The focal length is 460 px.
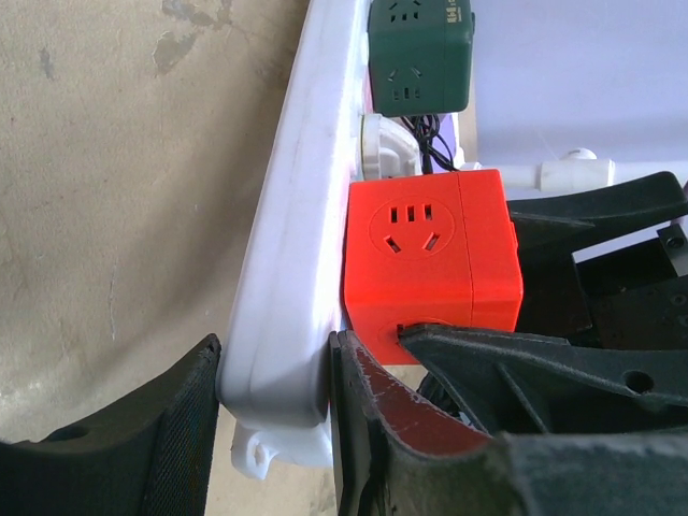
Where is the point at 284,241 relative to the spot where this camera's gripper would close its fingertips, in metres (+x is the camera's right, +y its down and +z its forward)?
(0.000, -0.031, 0.004)

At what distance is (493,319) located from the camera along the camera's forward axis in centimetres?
16.6

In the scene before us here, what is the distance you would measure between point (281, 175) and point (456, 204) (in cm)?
6.6

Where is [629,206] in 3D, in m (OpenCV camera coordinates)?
(0.126, -0.023, 0.214)

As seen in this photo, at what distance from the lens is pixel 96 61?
18.3 cm

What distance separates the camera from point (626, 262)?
9.08 inches

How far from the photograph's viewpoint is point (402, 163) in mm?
233

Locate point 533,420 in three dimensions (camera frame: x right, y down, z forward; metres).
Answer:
(0.076, 0.065, 0.190)

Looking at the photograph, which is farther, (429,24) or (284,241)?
(429,24)

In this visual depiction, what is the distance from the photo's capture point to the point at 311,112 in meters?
0.189

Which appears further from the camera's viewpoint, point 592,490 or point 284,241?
point 284,241

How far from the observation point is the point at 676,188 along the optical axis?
21.3cm

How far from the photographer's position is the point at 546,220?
21.5cm

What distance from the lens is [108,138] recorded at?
0.189 metres

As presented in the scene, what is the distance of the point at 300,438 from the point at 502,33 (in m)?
0.720

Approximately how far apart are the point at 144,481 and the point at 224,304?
0.195m

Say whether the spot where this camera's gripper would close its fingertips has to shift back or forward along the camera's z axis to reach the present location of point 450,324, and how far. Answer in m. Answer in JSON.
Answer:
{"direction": "forward", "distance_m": 0.023}

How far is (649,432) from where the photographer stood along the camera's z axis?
6.96 inches

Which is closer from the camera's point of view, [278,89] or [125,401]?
[125,401]

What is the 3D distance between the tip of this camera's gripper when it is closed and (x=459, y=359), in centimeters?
6.9

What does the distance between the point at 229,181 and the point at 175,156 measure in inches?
1.54

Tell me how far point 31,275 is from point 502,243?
0.173 meters

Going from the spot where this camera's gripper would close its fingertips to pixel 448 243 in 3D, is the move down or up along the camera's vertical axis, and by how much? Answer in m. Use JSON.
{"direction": "up", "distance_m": 0.031}

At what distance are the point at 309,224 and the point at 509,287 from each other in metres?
0.069

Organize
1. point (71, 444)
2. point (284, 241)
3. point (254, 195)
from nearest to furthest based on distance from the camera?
point (71, 444) < point (284, 241) < point (254, 195)

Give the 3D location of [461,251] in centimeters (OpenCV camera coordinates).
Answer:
(4.1, -0.2, 16.5)

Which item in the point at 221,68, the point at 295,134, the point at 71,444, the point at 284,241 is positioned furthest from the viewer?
the point at 221,68
